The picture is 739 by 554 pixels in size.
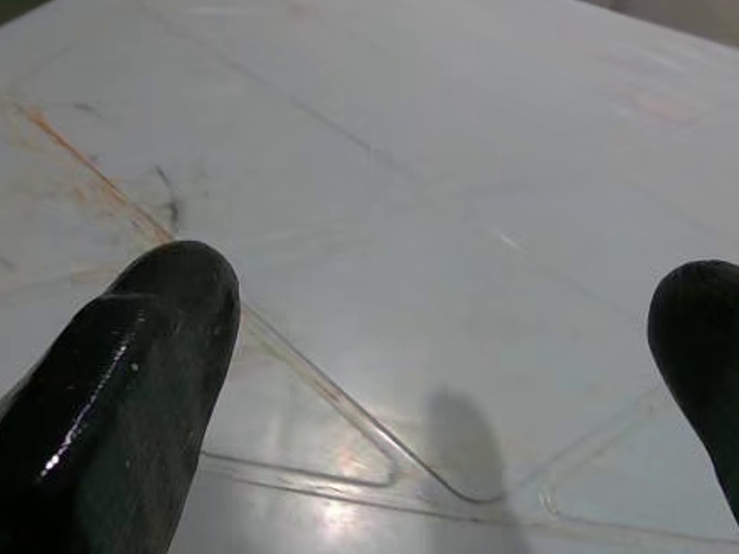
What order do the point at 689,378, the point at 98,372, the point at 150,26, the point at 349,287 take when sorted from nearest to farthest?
the point at 98,372
the point at 689,378
the point at 349,287
the point at 150,26

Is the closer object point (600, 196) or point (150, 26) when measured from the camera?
point (600, 196)

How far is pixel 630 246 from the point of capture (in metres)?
0.281

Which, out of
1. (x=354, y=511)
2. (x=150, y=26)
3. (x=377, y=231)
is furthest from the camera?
(x=150, y=26)

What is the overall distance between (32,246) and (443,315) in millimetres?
123

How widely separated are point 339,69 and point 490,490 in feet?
0.884

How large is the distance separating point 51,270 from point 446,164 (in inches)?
6.89

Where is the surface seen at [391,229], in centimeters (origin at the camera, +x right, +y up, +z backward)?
(0.8, 1.7, -24.8)

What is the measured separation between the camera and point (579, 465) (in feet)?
0.583

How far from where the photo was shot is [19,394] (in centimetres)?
6.6

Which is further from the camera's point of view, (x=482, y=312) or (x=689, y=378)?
(x=482, y=312)

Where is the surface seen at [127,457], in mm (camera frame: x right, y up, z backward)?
(-24, -17, -68)

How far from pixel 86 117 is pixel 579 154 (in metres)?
0.241

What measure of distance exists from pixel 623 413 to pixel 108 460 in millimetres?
167

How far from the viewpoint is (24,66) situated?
0.284 m

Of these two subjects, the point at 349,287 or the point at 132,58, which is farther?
the point at 132,58

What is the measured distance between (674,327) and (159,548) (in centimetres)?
7.4

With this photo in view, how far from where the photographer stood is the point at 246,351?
183 mm

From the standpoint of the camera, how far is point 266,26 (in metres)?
0.404

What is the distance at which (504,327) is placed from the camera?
8.55 inches

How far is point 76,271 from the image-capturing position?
0.633ft

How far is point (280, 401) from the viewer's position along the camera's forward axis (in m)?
0.172

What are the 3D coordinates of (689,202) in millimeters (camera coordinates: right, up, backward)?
(164, 38, -336)
